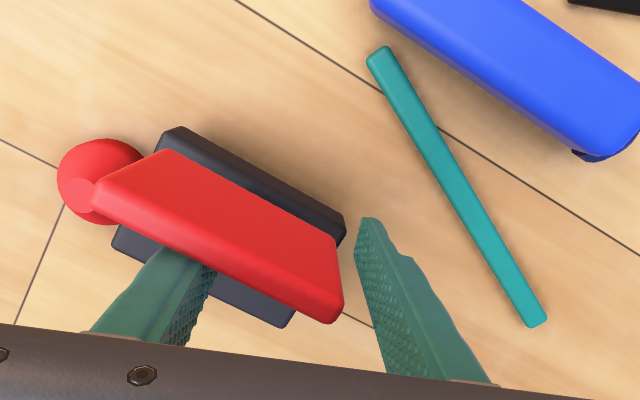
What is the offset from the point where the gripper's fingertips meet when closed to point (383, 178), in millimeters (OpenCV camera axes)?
(52, -28, 36)

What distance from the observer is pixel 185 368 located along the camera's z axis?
6.8cm

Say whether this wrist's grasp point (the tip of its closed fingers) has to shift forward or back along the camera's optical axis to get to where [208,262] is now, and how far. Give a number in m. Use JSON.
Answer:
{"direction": "back", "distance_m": 0.084}

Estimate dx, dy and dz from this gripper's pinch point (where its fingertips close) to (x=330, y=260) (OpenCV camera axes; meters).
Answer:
(0.016, 0.010, -0.052)

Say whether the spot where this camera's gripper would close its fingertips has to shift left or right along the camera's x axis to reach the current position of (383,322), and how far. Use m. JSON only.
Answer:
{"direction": "right", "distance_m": 0.035}

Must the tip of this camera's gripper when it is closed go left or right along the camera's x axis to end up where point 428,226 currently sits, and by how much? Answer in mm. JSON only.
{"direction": "right", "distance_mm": 84}

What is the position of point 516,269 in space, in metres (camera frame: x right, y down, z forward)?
(0.131, 0.046, 0.256)

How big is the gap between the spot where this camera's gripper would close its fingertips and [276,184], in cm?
2.6

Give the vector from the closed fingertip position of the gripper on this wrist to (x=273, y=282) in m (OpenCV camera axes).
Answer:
(-0.003, 0.013, -0.082)

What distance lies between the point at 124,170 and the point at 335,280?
82 millimetres

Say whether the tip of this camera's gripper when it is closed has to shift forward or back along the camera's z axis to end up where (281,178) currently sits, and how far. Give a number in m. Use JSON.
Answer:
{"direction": "forward", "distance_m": 0.034}

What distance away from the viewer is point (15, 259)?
0.254 metres

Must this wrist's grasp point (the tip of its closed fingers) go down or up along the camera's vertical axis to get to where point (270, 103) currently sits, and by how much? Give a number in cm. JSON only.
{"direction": "up", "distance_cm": 7.1}

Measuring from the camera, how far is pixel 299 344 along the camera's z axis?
279mm

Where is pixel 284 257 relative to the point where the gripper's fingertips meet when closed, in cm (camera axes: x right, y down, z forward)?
(0.0, 0.6, -7.3)

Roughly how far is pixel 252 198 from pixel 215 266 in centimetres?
5.1

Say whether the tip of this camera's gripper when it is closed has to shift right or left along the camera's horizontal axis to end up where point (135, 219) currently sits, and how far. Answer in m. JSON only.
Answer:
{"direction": "left", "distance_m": 0.045}

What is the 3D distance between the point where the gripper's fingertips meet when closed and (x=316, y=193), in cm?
4.3

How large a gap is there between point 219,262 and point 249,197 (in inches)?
1.96

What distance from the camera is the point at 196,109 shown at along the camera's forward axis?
8.98 inches
